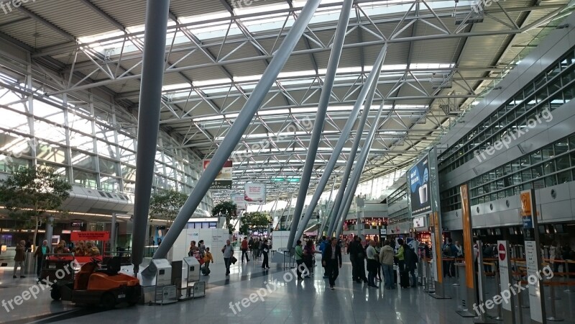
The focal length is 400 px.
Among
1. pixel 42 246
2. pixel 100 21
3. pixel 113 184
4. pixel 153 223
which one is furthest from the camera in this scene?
pixel 153 223

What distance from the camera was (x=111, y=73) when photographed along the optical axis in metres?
24.8

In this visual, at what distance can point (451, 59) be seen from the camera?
25000 mm

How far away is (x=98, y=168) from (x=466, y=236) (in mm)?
25993

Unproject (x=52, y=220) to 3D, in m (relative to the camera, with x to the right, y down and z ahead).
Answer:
(-11.55, 2.87, 19.50)

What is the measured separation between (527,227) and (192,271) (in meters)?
9.22

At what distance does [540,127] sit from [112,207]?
26418 mm

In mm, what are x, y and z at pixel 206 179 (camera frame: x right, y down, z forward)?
(-2450, 533, 12039)

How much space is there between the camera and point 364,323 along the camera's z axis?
25.9ft

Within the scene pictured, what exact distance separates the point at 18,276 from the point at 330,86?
15.4 metres

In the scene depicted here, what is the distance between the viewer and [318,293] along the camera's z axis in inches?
483

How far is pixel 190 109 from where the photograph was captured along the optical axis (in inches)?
1319

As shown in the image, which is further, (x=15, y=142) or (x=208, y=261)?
(x=15, y=142)

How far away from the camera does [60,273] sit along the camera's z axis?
1265cm

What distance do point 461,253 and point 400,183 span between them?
3136 centimetres

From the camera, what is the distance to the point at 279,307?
32.1ft

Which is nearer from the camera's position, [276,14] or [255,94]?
[255,94]

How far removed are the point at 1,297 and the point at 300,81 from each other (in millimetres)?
22103

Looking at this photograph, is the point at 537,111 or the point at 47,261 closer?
the point at 47,261

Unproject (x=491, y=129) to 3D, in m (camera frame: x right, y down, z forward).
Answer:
(11.38, -1.83, 22.19)

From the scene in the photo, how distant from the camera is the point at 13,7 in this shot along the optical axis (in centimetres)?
1809

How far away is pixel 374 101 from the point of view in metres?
31.2

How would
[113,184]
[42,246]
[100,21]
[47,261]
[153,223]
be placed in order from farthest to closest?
1. [153,223]
2. [113,184]
3. [100,21]
4. [42,246]
5. [47,261]
